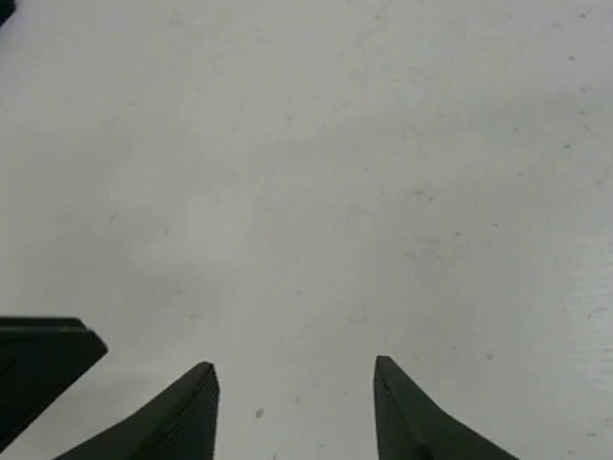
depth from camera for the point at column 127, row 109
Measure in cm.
47.2 centimeters
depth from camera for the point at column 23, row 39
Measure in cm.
57.4 centimeters
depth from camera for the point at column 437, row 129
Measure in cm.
33.9 centimeters
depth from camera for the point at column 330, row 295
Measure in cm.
33.9 centimeters
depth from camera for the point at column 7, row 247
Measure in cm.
49.6 centimeters
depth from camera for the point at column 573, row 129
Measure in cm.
30.3 centimeters
